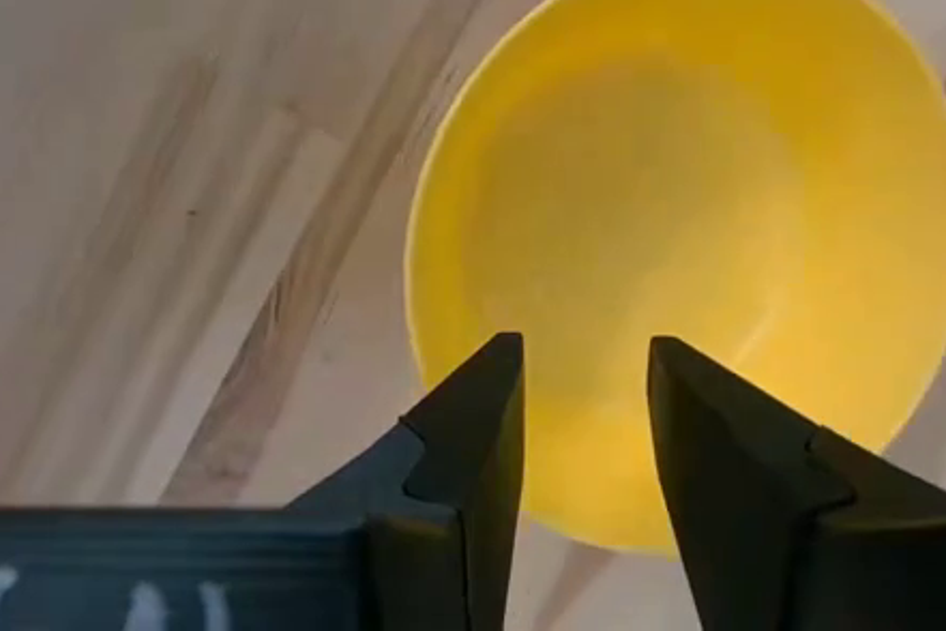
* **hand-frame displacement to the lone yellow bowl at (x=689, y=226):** right 3 cm, up 0 cm, forward 7 cm
